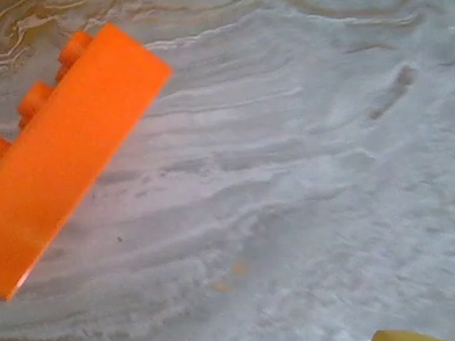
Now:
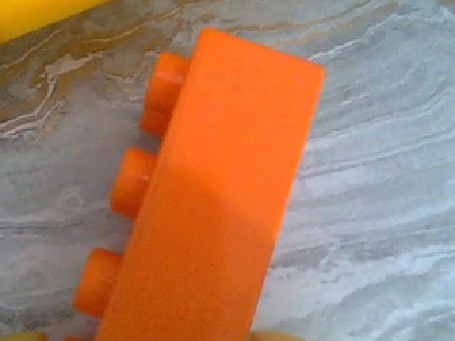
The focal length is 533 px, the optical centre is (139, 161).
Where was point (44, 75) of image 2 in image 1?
[15, 27]
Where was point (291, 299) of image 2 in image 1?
[179, 192]
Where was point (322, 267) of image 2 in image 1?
[202, 173]
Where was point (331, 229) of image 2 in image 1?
[208, 148]
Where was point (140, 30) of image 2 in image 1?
[86, 3]
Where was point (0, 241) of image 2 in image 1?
out of view
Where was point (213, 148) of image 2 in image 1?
[132, 69]
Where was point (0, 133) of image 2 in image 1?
out of view
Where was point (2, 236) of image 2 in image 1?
out of view
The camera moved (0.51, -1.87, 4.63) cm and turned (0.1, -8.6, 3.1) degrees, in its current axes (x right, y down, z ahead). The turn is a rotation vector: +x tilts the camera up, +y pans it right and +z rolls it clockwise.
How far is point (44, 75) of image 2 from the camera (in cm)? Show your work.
In image 1: (15, 27)
Lens distortion: small
Without the rotation = (15, 27) rotated by (-0.1, 8.6, -3.1) degrees = (90, 36)
Parallax in x = 90 − 44 = 46 px
Pixels from centre = 90 − 139 = -49 px
Depth = (focal length × move right − pixels from centre × move ahead) / parallax = (533 × 0.51 − (-49) × 4.63) / 46 = (271.83 − (-226.87)) / 46 = 498.7 / 46 = 10.8 cm
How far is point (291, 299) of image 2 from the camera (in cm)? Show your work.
In image 1: (179, 192)
Lens distortion: small
Without the rotation = (179, 192) rotated by (-0.1, 8.6, -3.1) degrees = (263, 189)
Parallax in y = 189 − 299 = -110 px
Pixels from centre = 189 − 161 = 28 px
Depth = (focal length × move down − pixels from centre × move ahead) / parallax = (533 × (-1.87) − 28 × 4.63) / (-110) = (-996.71 − 129.64) / (-110) = -1126.35 / (-110) = 10.2 cm
